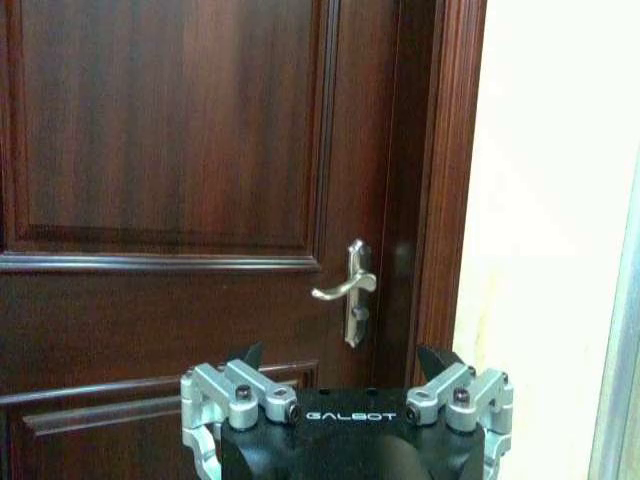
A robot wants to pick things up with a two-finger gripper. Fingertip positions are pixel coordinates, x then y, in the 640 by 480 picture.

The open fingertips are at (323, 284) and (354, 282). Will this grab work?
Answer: No

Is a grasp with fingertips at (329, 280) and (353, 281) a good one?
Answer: No

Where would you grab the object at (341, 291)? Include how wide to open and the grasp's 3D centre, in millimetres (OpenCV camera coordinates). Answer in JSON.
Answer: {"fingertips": [[341, 260], [342, 301]], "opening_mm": 54, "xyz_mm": [28, 47, 556]}

